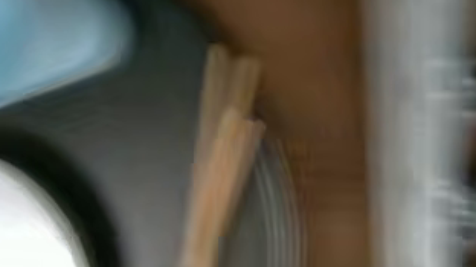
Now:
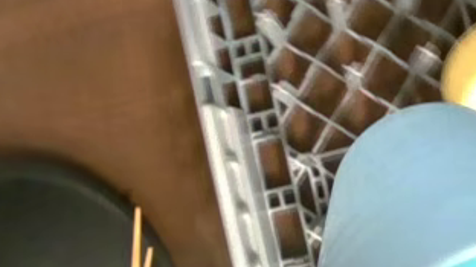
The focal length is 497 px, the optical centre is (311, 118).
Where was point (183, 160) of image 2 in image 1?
out of view
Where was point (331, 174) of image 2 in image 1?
out of view
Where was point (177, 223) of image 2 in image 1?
[291, 83]
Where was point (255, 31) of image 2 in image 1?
out of view
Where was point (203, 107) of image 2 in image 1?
out of view
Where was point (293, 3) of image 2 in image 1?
out of view
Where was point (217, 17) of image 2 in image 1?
out of view
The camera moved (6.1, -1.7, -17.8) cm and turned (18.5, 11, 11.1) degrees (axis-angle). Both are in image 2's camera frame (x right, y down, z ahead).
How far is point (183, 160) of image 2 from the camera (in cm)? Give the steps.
In image 1: out of view, so can't triangulate
Estimated depth ≈ 45.3 cm
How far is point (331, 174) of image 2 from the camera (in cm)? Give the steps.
In image 1: out of view, so can't triangulate
Estimated depth ≈ 42.5 cm
